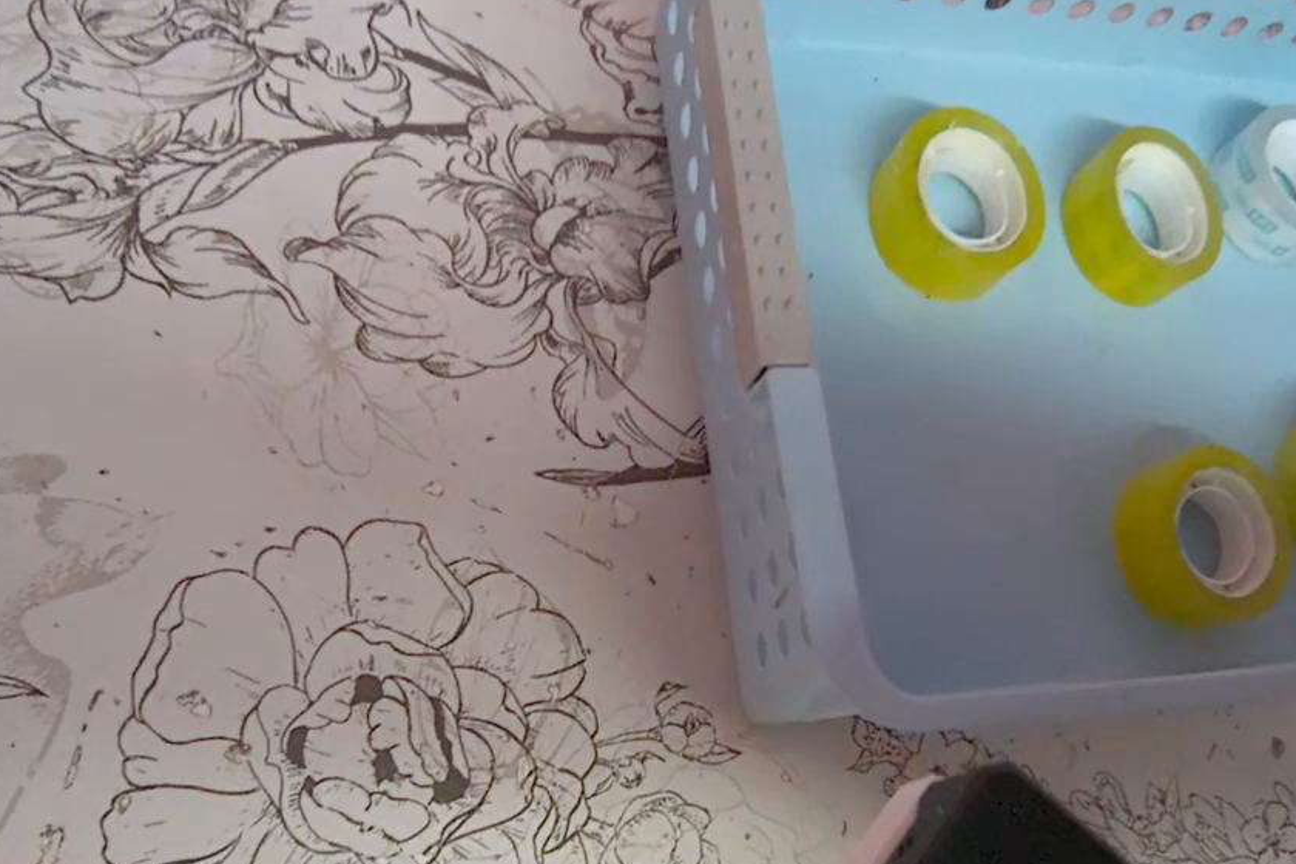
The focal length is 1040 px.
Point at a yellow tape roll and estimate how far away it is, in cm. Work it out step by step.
Position in the image: (963, 150)
Endpoints: (887, 261), (1022, 148)
Apparent size = √((1022 − 887)² + (261 − 148)²) = 176 px
True size ≈ 5.1 cm
Distance from the camera = focal length × true size / apparent size = 1040 × 5.1 / 176 = 30.1 cm
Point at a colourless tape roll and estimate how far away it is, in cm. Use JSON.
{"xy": [1292, 182], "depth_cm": 35.6}
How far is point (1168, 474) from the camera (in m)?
0.30
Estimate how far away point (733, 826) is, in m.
0.26
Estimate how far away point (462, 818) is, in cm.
24.0
